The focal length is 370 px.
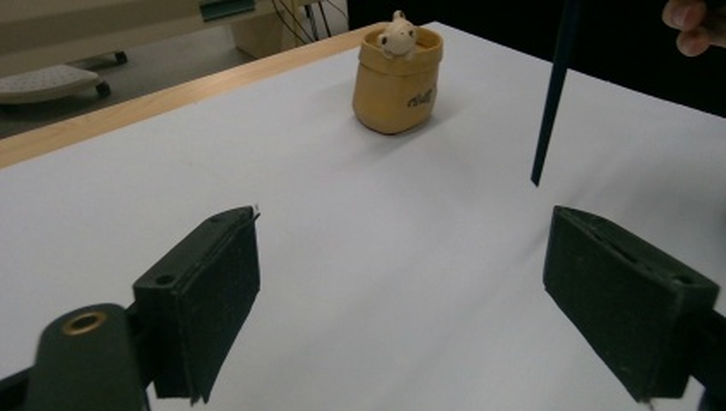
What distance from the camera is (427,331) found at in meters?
0.215

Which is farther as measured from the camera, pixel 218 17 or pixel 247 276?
pixel 218 17

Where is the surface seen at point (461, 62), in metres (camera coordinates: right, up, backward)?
(0.127, 0.186, -0.482)

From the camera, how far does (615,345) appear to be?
73 mm

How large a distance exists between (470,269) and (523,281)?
34 millimetres

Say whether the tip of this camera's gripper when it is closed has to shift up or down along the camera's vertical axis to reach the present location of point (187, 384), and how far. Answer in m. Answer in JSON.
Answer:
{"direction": "down", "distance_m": 0.025}

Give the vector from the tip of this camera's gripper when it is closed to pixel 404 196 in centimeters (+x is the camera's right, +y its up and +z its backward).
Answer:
(2.3, 1.5, -18.4)

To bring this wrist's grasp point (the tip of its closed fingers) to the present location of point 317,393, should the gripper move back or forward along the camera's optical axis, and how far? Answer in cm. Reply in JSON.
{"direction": "forward", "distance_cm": 7.6}

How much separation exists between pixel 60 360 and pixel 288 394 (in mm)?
156

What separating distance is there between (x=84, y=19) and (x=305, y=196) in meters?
1.293

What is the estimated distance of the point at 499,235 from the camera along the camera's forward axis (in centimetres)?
26.8

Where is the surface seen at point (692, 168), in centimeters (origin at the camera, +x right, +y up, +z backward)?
(29.1, 3.3, -32.7)

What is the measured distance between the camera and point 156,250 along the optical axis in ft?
0.833

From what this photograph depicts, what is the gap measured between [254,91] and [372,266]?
270mm

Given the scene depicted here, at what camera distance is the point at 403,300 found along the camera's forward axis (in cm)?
22.9

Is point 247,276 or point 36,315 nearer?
point 247,276

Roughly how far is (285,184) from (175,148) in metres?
0.118

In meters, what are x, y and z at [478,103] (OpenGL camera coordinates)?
(0.125, 0.111, -0.405)

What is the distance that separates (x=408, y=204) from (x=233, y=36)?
2.086m

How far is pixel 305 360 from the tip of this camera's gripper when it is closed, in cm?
12.4

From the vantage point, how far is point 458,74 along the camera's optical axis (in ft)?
1.492

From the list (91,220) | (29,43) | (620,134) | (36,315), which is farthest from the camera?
(29,43)

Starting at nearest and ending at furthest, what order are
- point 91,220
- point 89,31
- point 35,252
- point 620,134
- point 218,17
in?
1. point 35,252
2. point 91,220
3. point 620,134
4. point 89,31
5. point 218,17

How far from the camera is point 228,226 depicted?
84 millimetres

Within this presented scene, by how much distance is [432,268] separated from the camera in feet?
0.809

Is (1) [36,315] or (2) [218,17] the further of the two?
(2) [218,17]

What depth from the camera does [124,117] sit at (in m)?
0.410
